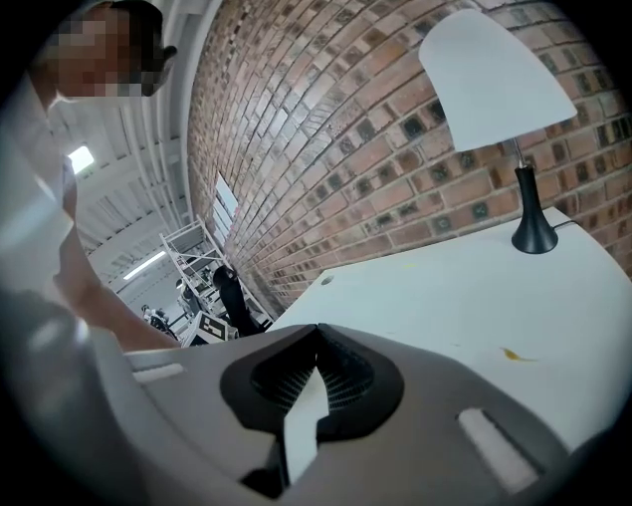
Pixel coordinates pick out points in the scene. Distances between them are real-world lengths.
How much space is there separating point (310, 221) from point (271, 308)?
161.3cm

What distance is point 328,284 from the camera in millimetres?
543

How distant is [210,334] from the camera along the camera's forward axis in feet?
0.647

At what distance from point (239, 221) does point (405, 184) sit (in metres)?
1.101

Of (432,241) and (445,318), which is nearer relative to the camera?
(445,318)

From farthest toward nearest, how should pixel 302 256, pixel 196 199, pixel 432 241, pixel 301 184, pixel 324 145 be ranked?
pixel 196 199, pixel 302 256, pixel 301 184, pixel 324 145, pixel 432 241

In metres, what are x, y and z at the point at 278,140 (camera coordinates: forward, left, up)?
(0.478, 0.142, 0.423)

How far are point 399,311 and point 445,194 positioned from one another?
0.290 meters

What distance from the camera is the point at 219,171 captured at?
2.897ft

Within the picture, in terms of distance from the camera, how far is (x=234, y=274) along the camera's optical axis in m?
1.288

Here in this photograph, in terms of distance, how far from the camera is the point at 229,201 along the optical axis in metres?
1.002

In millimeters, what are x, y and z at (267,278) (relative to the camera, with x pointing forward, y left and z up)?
(1316, 443, -232)

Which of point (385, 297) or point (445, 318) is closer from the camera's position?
point (445, 318)

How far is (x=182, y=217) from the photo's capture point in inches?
103.12

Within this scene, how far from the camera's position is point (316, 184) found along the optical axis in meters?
0.493

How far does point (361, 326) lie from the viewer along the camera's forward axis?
0.901ft

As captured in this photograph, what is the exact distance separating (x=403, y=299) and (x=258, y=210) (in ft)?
2.662

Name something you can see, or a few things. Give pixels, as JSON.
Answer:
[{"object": "white-shaded lamp", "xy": [495, 79]}, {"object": "tabletop", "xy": [465, 298]}]
